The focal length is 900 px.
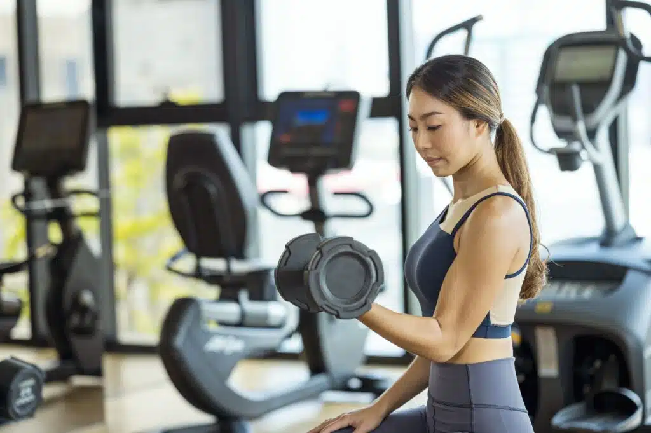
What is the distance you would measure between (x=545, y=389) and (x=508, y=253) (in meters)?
1.70

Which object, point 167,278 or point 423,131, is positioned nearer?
point 423,131

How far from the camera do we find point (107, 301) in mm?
4336

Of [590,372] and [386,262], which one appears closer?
[590,372]

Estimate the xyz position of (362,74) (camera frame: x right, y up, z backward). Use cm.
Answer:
(20, 75, -476)

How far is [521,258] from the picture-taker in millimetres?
1660

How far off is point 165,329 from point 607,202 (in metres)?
1.71

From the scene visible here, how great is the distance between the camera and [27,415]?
3.01 metres

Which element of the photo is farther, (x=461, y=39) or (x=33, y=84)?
(x=461, y=39)

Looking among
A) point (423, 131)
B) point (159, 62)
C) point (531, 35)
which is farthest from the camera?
point (159, 62)

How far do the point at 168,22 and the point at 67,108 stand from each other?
6.19ft

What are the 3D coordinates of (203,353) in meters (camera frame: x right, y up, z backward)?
(-0.47, -0.52, -3.45)

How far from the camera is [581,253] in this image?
335cm

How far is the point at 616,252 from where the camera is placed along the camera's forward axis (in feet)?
10.8

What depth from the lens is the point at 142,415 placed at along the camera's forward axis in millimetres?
4039

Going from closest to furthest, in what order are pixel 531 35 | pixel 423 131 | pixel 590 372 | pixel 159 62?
pixel 423 131 → pixel 590 372 → pixel 531 35 → pixel 159 62

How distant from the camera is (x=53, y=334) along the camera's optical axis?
11.3ft

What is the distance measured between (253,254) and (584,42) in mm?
1775

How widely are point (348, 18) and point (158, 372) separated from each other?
2.12 meters

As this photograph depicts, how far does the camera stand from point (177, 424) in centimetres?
387

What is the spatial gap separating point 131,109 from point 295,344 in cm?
163

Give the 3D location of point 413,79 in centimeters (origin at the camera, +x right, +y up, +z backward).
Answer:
(17, 26, -174)

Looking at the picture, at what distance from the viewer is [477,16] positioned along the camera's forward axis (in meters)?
3.22
